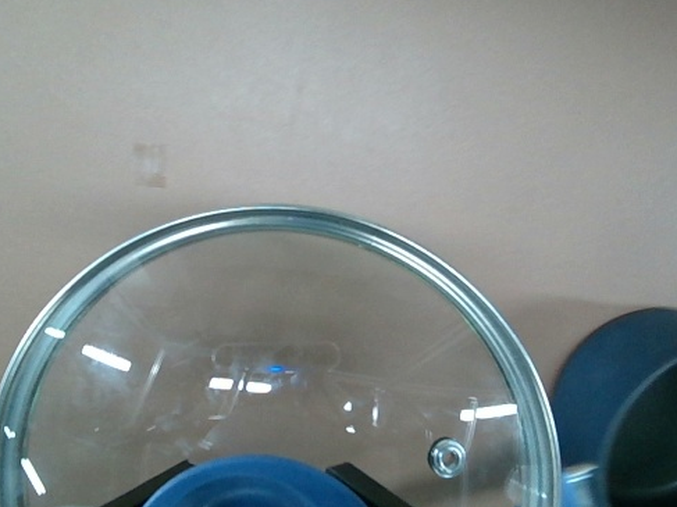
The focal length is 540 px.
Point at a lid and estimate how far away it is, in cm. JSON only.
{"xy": [300, 334], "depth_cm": 32.1}
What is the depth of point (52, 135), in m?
0.362
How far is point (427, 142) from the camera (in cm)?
36.9
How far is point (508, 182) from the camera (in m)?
0.376
